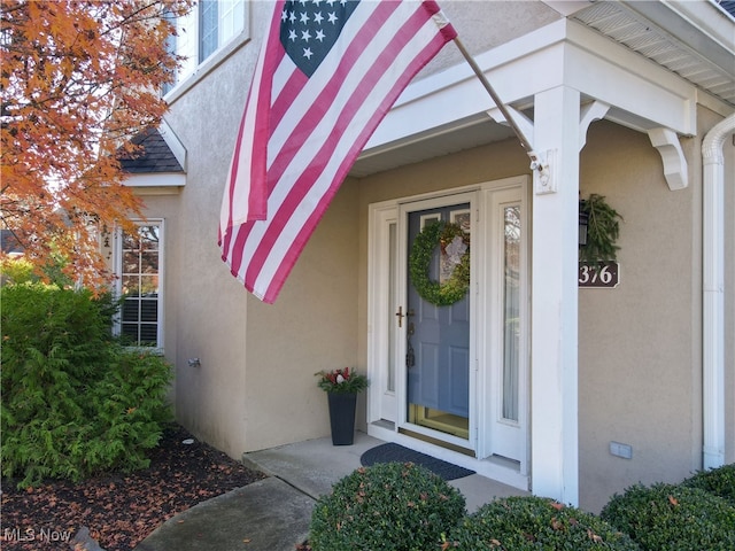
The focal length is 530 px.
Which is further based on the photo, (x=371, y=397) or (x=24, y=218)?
(x=371, y=397)

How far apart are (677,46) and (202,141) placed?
4.87m

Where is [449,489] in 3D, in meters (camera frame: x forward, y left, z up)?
(2.89, -0.45, -1.18)

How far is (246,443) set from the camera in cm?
507

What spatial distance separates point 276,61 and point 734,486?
130 inches

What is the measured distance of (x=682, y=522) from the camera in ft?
7.88

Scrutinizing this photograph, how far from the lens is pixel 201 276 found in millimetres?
6004

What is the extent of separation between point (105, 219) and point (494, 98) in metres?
3.79

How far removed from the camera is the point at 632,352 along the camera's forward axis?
3.64 m

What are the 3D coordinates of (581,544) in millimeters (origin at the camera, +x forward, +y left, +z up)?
(2125, -867, -1090)

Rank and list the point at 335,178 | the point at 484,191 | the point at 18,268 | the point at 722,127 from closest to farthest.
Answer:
the point at 335,178
the point at 722,127
the point at 484,191
the point at 18,268

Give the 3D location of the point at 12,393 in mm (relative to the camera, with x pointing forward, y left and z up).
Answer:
(4828, 3268, -1082)

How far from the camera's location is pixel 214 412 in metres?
5.64

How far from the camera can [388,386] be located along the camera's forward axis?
5613 mm

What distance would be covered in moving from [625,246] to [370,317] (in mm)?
2775

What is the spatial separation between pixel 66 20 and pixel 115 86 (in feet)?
3.44

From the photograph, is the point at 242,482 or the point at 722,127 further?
the point at 242,482

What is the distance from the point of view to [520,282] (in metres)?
4.33

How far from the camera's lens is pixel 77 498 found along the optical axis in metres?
4.38

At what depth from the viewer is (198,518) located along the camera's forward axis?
150 inches

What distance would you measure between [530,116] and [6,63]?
372cm

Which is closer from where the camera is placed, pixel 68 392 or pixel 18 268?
pixel 68 392

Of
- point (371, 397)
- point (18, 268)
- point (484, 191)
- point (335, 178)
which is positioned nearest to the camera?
point (335, 178)
